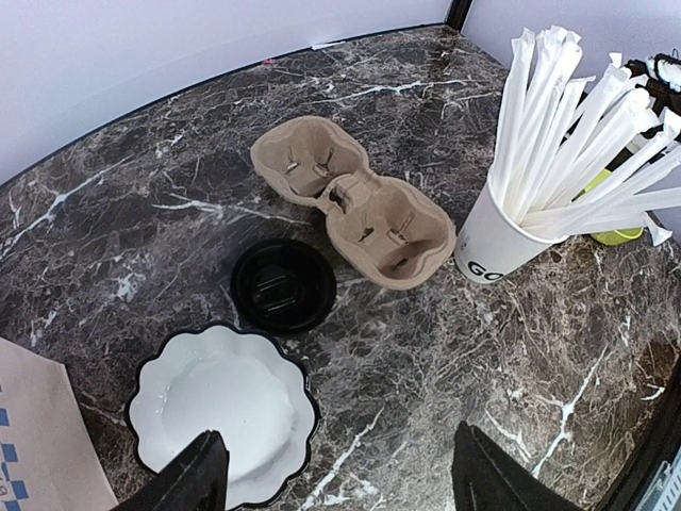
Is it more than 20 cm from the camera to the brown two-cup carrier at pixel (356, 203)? yep
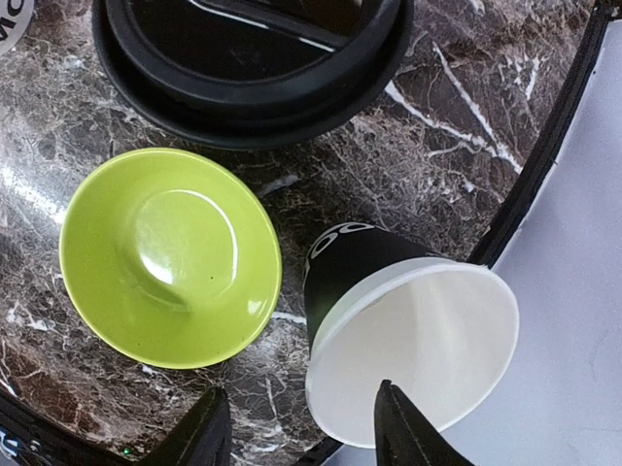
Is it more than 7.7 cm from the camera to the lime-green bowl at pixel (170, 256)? yep
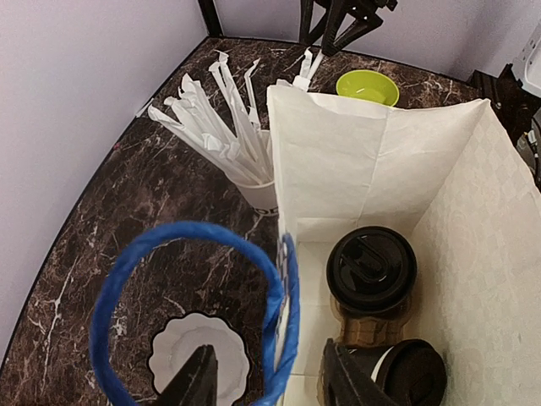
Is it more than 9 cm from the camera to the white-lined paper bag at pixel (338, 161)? yep
